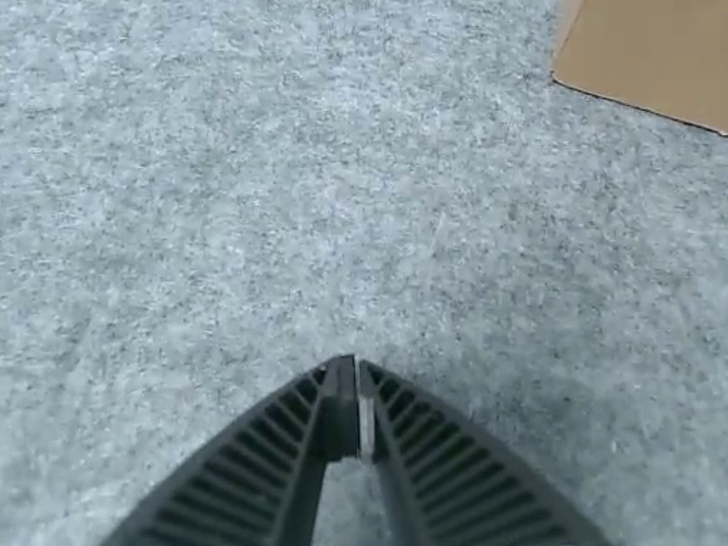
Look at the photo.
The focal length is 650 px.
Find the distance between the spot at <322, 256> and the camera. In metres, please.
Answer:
0.186 metres.
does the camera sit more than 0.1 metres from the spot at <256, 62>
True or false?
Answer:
True.
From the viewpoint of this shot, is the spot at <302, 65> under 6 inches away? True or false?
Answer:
False.
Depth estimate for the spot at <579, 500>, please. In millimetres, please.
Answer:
167 millimetres.
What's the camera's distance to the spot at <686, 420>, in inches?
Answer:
7.0 inches.
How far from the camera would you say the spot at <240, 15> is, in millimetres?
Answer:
218 millimetres.
